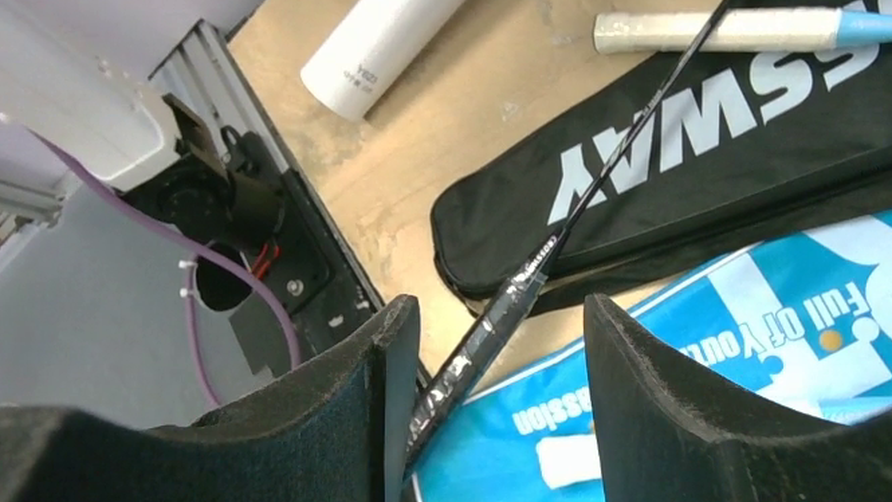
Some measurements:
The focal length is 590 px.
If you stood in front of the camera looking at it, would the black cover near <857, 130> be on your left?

yes

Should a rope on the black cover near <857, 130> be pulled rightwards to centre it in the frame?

no

